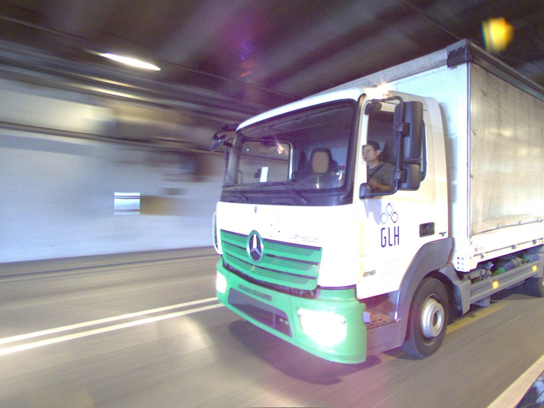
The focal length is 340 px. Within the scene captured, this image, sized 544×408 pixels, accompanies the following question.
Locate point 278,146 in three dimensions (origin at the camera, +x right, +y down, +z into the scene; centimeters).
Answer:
(10, -78, 476)

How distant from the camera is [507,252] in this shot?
4.76m

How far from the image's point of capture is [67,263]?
24.4 feet

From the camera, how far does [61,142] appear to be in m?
8.29

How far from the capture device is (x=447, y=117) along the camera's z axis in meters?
3.67

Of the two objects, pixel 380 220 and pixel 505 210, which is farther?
pixel 505 210

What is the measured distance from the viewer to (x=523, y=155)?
4.14 m

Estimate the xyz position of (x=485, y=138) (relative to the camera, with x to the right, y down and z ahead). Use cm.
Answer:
(229, -68, 352)

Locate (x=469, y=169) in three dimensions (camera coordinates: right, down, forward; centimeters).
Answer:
(209, -35, 348)

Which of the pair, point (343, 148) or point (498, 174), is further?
point (343, 148)

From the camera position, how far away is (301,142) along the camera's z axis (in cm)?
495

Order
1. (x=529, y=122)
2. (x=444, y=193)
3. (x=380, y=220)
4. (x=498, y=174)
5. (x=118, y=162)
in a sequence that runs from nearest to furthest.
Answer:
(x=380, y=220)
(x=444, y=193)
(x=498, y=174)
(x=529, y=122)
(x=118, y=162)

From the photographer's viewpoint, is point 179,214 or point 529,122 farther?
point 179,214

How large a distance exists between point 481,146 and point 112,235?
27.8 feet

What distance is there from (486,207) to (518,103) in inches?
62.6

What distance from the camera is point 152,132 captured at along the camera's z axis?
29.0 ft

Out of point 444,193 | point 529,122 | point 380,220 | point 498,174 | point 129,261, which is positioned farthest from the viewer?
point 129,261

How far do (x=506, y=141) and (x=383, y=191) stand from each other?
2.13m

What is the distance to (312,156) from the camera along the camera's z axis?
16.6 ft

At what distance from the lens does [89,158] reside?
8.63 meters

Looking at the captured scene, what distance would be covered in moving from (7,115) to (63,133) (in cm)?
109

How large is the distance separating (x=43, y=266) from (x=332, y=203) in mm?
6882

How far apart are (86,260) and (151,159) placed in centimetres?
310
